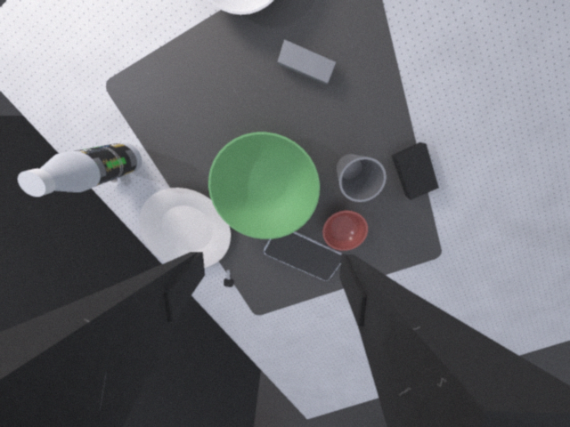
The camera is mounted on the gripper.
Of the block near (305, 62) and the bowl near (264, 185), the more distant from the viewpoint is the bowl.
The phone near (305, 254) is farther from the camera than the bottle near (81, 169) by 17.8 cm.
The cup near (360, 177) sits 41.7 cm from the camera.
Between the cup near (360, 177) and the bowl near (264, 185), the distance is 17.1 cm.
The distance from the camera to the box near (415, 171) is 40.3 cm.
